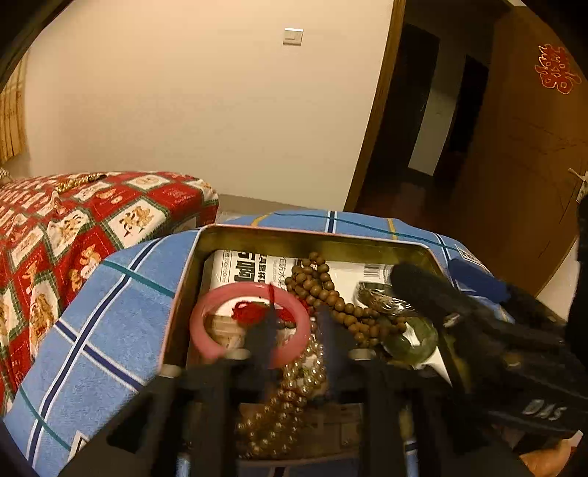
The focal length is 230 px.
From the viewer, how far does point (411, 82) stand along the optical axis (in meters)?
1.943

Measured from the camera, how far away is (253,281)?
16.8 cm

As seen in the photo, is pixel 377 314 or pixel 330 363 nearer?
pixel 330 363

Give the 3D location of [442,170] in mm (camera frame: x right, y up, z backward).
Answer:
(2041, 975, -2548)

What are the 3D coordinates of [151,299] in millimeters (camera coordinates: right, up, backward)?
(-110, -45, -145)

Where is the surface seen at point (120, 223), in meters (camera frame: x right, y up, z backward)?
(-0.229, 0.024, -0.234)

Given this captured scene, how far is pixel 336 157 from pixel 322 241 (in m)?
1.067

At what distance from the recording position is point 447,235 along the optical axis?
1374 mm

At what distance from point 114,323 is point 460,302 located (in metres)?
0.207

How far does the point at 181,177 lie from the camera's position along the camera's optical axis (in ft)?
1.427

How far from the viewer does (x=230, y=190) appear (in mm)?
1283

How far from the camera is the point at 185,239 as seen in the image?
20.1cm

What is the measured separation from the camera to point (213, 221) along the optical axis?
1.480ft

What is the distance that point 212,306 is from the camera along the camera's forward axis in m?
0.153

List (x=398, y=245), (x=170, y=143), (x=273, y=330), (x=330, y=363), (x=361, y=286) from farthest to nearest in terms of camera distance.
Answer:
(x=170, y=143) > (x=398, y=245) > (x=361, y=286) > (x=273, y=330) > (x=330, y=363)

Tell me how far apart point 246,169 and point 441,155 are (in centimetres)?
266.5

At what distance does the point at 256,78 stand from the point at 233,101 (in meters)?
0.168

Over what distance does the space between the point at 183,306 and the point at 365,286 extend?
4.94 inches

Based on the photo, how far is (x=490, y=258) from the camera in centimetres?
90.1

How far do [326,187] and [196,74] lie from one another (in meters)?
0.970

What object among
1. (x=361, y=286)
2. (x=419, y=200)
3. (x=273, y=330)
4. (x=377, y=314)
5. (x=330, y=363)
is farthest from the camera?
(x=419, y=200)

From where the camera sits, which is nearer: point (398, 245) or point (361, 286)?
point (361, 286)

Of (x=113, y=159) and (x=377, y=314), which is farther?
(x=113, y=159)
